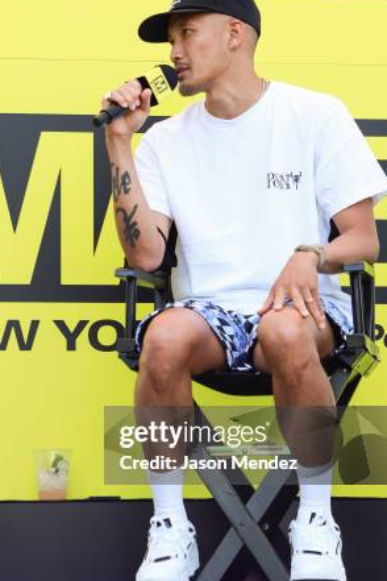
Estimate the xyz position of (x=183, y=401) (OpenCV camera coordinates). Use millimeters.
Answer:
(-20, 221, 4852)

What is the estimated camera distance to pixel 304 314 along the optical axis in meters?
4.80

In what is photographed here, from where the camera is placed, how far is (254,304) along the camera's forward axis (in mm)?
5323

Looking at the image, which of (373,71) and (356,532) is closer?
(356,532)

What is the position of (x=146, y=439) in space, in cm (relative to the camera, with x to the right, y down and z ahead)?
(-10, 30, 495)

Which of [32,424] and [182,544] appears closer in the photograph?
[182,544]

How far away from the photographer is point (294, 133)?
564 cm

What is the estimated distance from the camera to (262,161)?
18.4ft

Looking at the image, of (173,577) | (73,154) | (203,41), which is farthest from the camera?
(73,154)

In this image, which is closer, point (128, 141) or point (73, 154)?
point (128, 141)

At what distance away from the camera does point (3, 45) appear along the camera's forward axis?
672 centimetres

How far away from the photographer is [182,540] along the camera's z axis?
190 inches

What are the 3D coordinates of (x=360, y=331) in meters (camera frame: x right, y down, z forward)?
(0.35, 0.08, 5.04)

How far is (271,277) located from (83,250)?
1.29 metres

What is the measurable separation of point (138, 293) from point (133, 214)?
1.20 m

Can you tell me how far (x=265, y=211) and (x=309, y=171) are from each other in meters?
0.14

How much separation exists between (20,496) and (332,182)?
1427 millimetres

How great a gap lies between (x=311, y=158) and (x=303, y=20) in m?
1.39

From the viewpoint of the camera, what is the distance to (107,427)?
21.0ft

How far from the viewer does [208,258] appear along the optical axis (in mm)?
5508

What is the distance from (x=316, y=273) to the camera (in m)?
4.95

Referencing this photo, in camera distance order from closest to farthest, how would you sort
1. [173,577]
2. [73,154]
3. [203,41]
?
[173,577], [203,41], [73,154]

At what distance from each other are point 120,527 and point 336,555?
793mm
